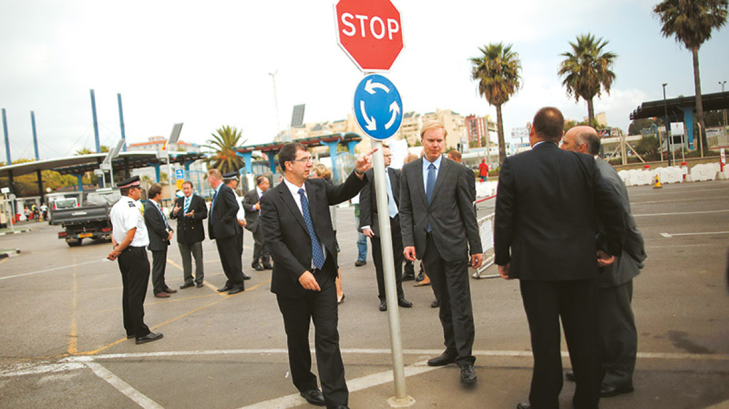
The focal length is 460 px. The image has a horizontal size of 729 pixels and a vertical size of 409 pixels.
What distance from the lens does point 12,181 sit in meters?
59.8

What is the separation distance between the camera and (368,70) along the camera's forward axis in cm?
332

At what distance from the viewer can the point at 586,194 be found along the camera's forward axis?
2.87 metres

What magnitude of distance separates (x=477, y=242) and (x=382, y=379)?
4.74 ft

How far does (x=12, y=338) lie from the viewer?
638 centimetres

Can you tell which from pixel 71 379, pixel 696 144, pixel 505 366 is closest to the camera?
pixel 505 366

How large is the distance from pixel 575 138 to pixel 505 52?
115 ft

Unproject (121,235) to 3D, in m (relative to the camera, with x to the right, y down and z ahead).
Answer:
(-3.05, 0.40, 5.80)

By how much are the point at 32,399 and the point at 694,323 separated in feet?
20.8

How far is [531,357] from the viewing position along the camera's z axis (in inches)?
161

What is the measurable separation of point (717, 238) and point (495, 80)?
28.7 meters

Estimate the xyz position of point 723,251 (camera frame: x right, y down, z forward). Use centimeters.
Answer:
(591, 78, 761)

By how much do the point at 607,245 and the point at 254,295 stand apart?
6035 mm

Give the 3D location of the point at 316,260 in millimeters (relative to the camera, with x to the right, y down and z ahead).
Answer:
(-373, 431, 3564)

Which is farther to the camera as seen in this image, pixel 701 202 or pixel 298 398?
pixel 701 202

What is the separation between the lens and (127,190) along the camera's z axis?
6.14 meters

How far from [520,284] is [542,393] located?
2.26 feet

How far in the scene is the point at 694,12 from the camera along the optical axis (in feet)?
103

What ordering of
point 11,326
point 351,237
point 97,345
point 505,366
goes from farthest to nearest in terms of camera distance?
point 351,237
point 11,326
point 97,345
point 505,366

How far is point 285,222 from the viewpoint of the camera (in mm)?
3561

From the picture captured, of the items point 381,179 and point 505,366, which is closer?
point 381,179

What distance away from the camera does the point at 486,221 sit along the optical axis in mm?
7629
